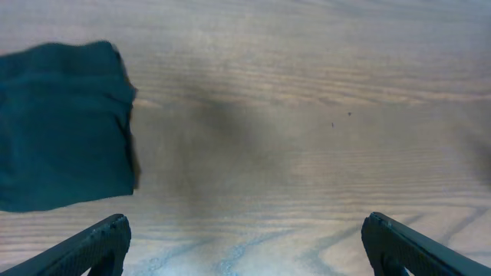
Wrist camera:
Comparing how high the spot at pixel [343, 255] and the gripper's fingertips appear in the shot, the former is lower.
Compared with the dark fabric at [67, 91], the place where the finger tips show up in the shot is lower.
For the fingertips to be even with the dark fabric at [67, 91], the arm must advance 22.1 centimeters.
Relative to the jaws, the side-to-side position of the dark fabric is 21.8 centimeters left.
